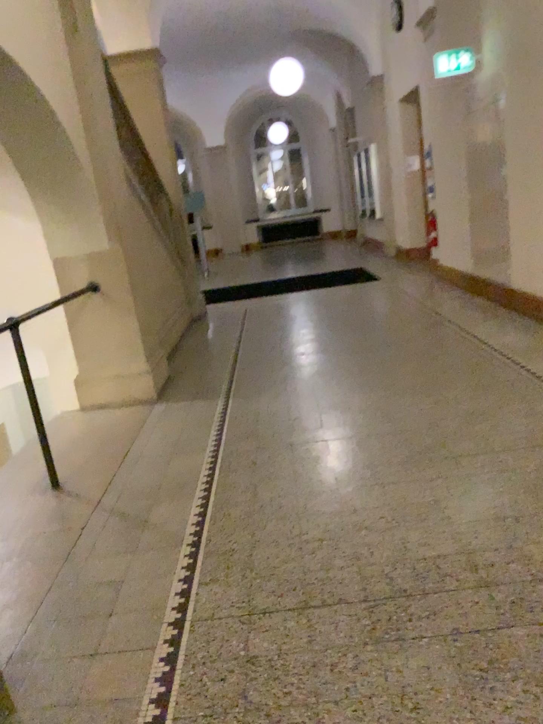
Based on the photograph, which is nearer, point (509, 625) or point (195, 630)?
point (509, 625)

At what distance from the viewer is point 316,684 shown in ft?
5.59

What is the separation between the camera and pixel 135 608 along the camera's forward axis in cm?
215

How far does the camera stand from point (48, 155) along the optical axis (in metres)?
3.96

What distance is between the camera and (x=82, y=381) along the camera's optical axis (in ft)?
15.1

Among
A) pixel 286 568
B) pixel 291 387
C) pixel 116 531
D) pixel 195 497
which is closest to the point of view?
pixel 286 568

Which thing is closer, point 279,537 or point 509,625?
point 509,625

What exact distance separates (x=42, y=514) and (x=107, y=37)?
3936 millimetres

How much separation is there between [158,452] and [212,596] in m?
1.49

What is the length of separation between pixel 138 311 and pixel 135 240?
714 millimetres

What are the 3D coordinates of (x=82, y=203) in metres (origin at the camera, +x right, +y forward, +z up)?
(-1.33, 4.23, 1.06)

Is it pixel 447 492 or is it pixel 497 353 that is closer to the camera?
pixel 447 492

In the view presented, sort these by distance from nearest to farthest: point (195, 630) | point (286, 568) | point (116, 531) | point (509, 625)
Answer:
point (509, 625)
point (195, 630)
point (286, 568)
point (116, 531)

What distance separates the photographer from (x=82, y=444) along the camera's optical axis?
3.86 m

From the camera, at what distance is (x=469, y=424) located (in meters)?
3.31

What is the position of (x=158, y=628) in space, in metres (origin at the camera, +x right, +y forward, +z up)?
(-0.38, 2.03, -0.93)

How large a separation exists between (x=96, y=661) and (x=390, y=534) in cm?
116

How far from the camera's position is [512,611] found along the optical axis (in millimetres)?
1874

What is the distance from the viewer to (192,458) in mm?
3406

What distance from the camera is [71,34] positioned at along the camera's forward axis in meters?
3.96

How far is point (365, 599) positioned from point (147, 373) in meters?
2.96

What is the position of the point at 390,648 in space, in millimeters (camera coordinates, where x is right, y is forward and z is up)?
(359, 1794, -877)

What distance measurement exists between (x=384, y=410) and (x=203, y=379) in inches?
68.2
